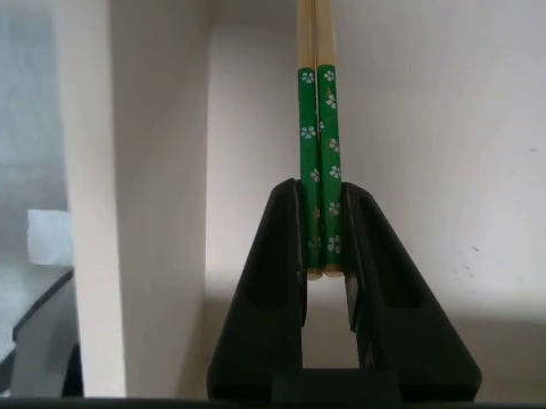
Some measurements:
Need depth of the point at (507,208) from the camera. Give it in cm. about 26.5 centimetres
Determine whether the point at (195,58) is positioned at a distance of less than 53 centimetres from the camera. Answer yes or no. yes
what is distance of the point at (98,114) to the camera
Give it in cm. about 14.3 centimetres
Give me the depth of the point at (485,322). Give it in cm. about 29.3 centimetres
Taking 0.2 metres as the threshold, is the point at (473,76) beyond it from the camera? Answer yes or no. yes
